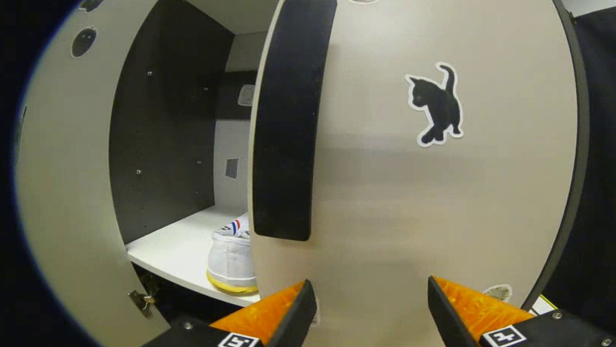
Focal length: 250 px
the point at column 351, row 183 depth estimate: 13.8cm
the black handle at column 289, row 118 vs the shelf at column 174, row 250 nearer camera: The black handle
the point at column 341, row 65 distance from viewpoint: 12.8cm
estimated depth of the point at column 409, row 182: 13.1cm
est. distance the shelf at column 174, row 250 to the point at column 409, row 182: 33.2cm
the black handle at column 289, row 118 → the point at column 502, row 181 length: 13.7cm
